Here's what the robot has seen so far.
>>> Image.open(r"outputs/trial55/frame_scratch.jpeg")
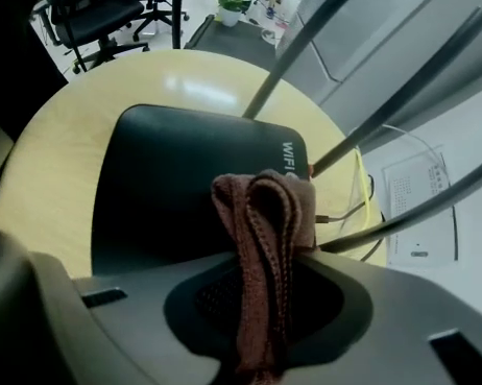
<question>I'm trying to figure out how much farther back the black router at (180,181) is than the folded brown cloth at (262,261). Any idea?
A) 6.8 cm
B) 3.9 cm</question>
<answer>B</answer>
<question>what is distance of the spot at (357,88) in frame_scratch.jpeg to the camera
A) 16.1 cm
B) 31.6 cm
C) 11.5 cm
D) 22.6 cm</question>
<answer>B</answer>
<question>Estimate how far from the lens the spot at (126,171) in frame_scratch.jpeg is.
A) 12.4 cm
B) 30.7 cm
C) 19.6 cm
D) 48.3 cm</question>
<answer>A</answer>
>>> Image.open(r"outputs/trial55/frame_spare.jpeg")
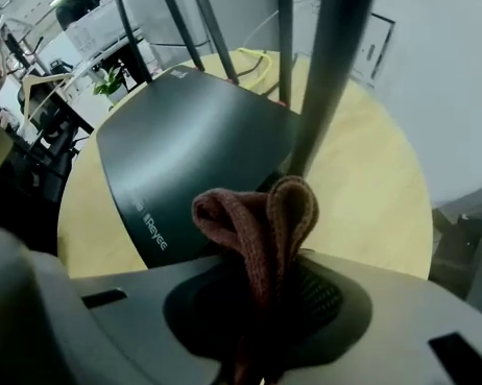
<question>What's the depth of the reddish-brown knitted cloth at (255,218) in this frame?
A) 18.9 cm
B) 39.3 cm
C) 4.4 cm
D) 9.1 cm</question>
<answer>D</answer>
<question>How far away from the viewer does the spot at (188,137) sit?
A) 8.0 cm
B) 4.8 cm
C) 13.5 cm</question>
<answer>C</answer>
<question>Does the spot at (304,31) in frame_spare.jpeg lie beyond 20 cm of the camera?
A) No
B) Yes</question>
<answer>B</answer>
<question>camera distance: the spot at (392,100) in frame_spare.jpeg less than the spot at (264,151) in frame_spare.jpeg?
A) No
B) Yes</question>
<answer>A</answer>
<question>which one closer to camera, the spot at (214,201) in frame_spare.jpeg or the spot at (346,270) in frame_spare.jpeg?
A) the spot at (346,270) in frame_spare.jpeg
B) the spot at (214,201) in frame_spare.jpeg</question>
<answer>A</answer>
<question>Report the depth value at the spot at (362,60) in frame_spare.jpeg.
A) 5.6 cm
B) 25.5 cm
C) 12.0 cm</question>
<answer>B</answer>
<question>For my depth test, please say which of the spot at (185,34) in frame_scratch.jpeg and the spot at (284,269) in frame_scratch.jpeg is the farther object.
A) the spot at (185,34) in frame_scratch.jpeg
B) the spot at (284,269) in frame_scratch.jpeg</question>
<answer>A</answer>
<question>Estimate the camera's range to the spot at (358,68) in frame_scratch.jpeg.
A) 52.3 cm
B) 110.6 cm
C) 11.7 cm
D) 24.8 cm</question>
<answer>D</answer>
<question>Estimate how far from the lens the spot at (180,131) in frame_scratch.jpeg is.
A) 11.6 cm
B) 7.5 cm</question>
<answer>A</answer>
